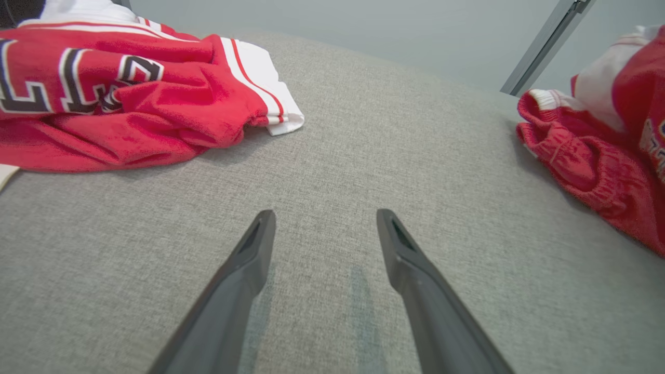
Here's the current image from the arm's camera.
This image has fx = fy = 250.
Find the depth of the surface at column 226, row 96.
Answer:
17.1 cm
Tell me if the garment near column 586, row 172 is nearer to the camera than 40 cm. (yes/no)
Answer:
yes
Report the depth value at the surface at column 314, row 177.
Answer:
16.8 cm
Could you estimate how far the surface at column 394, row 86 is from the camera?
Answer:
28.2 cm
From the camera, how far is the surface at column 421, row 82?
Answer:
31.1 cm
